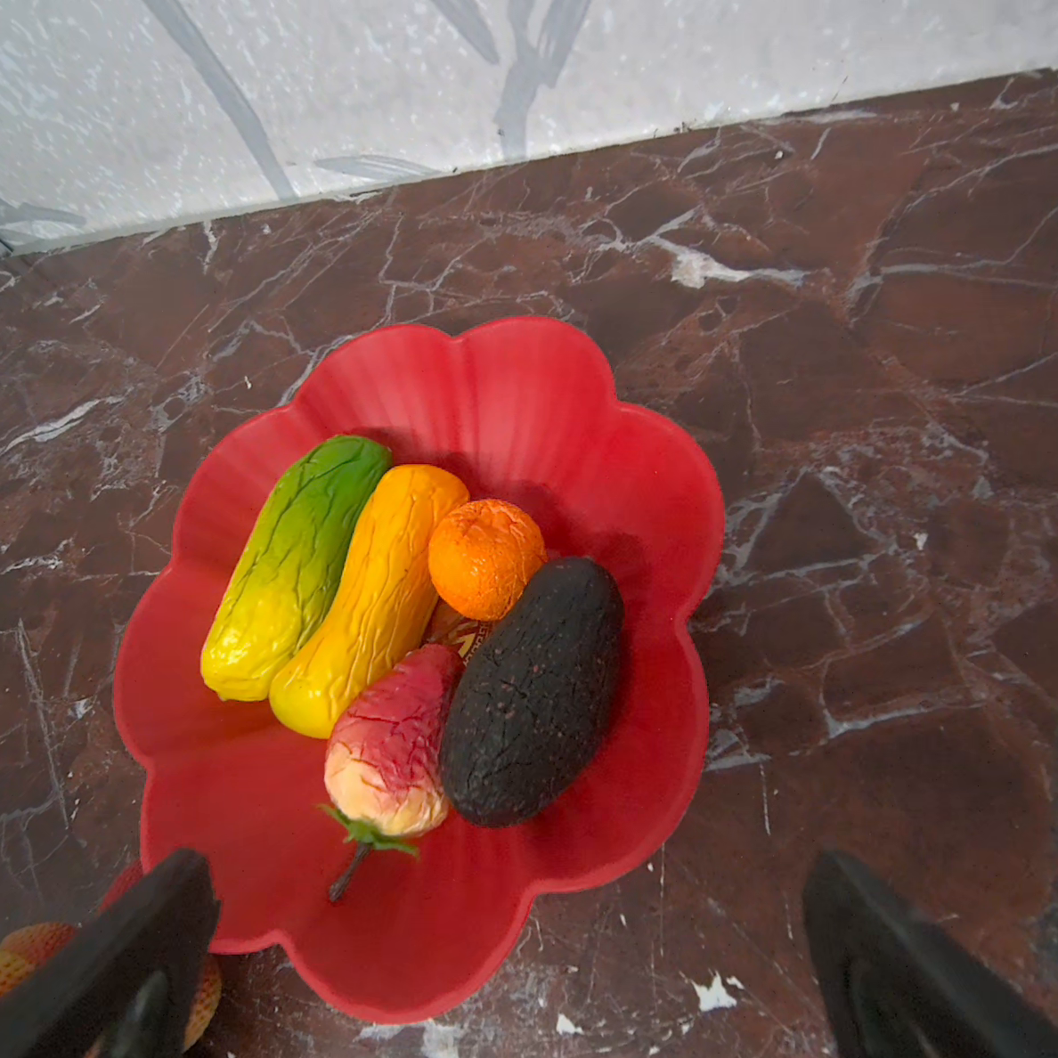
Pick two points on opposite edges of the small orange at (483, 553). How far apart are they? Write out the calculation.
Physical size ≈ 4.6 cm
Endpoints: (448, 603), (518, 507)
Size in pixels = sqrt((518 - 448)^2 + (603 - 507)^2) = 119 px
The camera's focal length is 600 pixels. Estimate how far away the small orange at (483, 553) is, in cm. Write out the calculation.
Depth = focal length * physical size / size in pixels = 600 * 4.6 / 119 = 23.2 cm
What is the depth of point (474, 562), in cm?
23.1
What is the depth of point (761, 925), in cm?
19.7
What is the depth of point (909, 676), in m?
0.211
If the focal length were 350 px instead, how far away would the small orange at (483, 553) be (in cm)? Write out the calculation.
Depth = focal length * physical size / size in pixels = 350 * 4.6 / 119 = 13.5 cm
